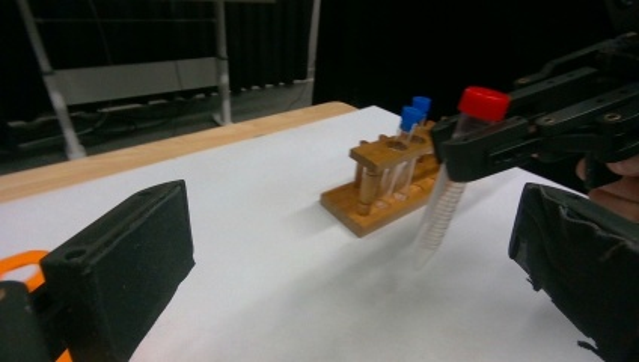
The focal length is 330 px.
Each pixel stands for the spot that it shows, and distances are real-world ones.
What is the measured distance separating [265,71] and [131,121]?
3.345ft

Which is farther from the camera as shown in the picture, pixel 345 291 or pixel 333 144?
pixel 333 144

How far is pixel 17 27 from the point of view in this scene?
1.50 m

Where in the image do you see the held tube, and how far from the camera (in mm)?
(442, 211), 182 mm

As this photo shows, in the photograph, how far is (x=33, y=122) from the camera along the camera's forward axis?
1724 millimetres

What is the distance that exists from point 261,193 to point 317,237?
91 millimetres

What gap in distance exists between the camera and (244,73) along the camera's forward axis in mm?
2346

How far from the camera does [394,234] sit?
1.111 ft

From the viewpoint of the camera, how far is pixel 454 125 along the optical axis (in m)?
0.18

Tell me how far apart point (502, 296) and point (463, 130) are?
0.19m

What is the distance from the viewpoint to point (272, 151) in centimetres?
46.2

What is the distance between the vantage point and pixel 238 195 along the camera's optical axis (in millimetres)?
369

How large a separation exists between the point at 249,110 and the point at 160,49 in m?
0.61

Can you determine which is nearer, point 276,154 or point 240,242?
point 240,242

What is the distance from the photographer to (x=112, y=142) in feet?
5.37

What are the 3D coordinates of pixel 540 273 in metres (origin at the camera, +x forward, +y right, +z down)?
(0.074, 0.050, 0.021)

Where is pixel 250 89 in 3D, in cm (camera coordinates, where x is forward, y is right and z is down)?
(245.2, -50.7, -68.6)

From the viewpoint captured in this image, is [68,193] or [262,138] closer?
[68,193]

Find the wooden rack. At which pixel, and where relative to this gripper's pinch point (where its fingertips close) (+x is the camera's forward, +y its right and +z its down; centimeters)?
(377, 187), offset (21.4, 4.8, 0.0)
